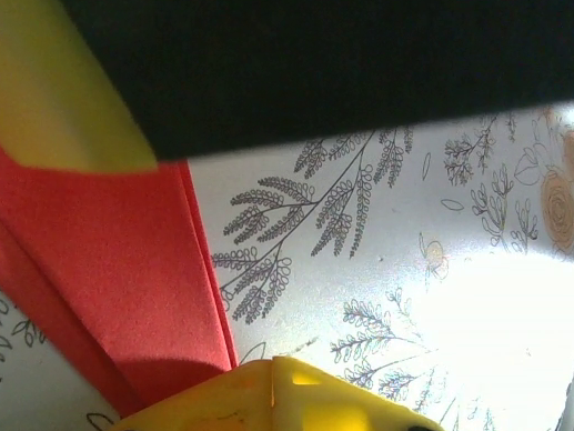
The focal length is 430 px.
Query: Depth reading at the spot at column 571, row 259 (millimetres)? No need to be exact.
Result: roughly 215 mm
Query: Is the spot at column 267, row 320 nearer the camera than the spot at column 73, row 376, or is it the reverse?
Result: the spot at column 73, row 376
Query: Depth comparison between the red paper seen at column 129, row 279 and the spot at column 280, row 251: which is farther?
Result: the spot at column 280, row 251
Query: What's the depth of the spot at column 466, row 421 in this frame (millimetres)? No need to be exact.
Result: roughly 144 mm
